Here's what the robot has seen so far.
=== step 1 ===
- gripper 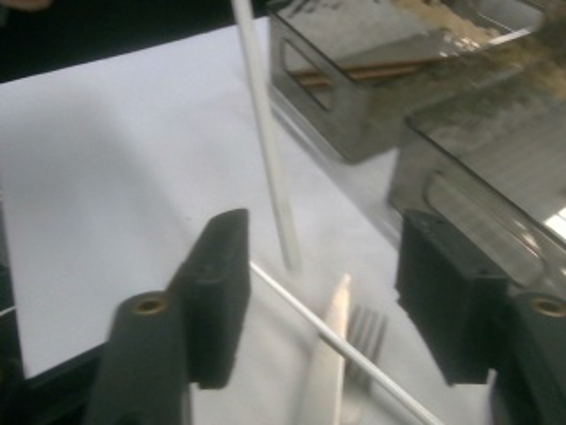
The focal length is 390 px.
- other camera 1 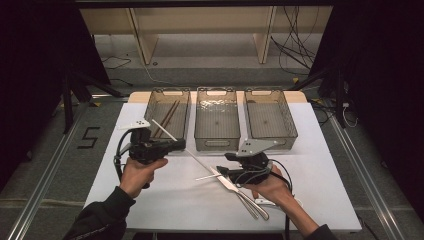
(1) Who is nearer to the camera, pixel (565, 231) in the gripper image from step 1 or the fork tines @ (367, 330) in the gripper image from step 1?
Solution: the fork tines @ (367, 330) in the gripper image from step 1
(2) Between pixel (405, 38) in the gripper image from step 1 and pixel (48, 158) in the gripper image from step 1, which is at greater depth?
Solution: pixel (405, 38) in the gripper image from step 1
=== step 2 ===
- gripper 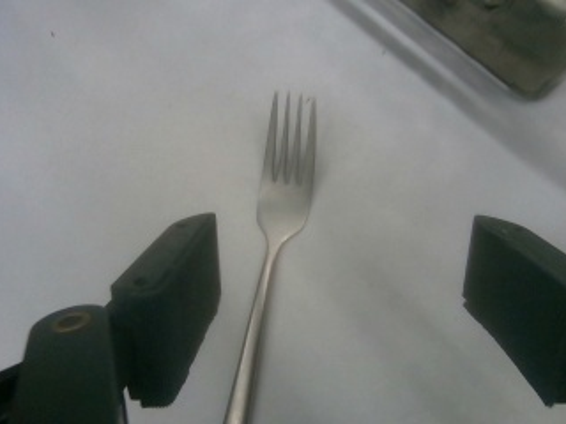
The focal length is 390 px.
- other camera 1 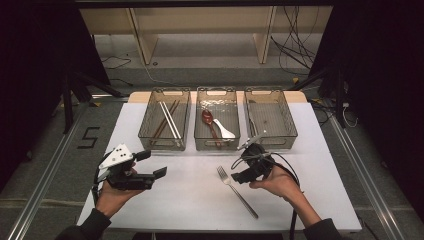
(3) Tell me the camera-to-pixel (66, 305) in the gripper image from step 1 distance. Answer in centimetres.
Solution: 25.0 centimeters
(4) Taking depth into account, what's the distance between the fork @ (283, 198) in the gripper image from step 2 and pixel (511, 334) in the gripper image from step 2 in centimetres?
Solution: 11.5 centimeters
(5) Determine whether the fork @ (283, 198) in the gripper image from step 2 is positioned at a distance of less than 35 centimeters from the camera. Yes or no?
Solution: yes
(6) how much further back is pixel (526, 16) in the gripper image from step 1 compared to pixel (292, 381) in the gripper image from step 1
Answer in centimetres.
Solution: 17.4 centimeters
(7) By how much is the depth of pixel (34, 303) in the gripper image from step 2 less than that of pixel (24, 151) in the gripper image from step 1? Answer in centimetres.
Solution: 15.8 centimeters
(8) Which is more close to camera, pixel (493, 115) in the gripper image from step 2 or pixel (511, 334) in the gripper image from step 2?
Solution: pixel (511, 334) in the gripper image from step 2
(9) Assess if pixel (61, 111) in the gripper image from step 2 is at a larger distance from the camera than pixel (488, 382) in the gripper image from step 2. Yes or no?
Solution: yes
